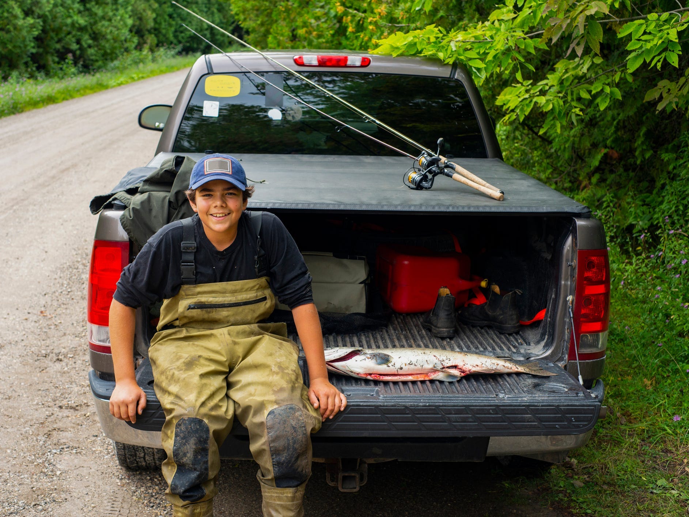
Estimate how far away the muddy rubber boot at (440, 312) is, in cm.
313.1
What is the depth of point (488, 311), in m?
3.19
